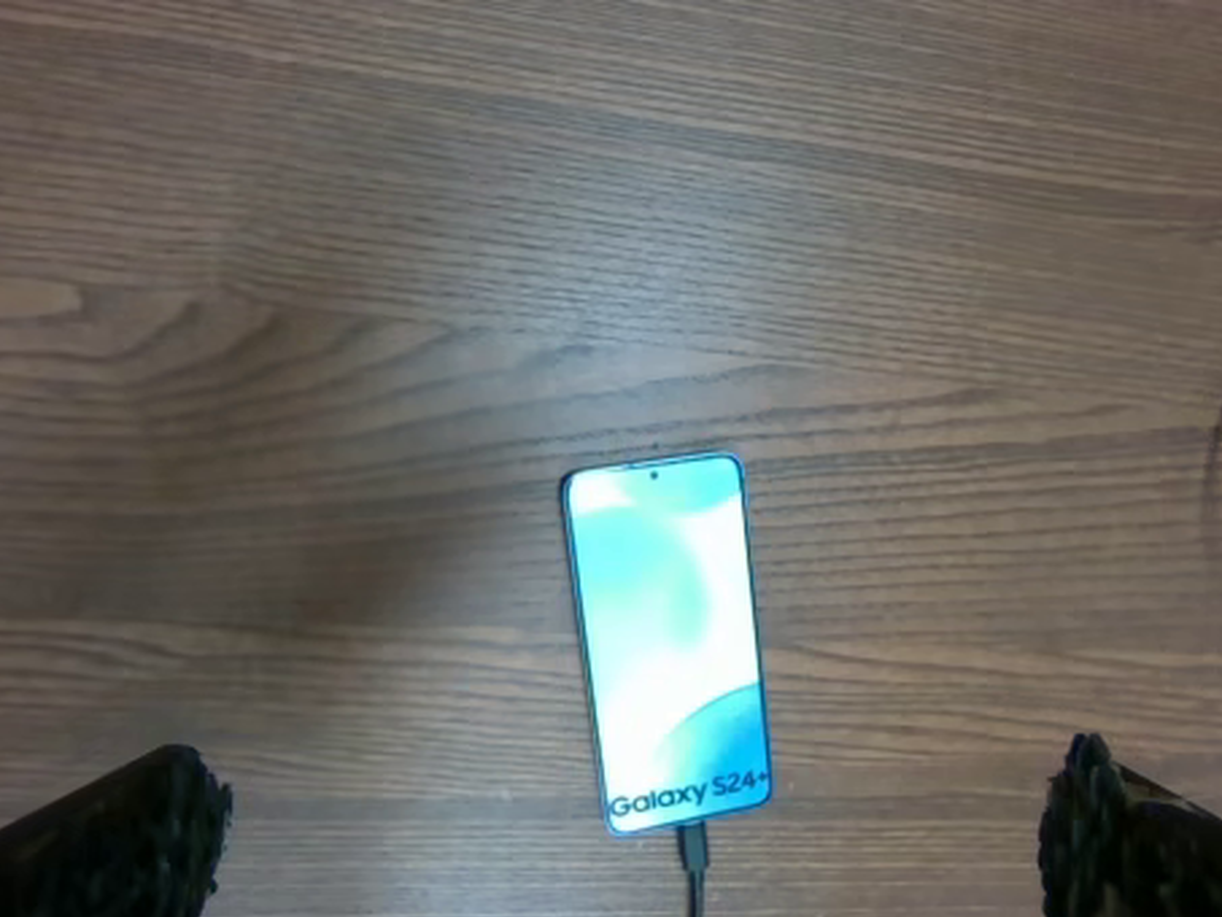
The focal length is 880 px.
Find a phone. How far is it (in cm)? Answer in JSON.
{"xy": [656, 527], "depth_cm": 36.1}
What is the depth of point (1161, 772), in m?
0.444
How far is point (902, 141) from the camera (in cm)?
37.4
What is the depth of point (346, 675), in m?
0.352
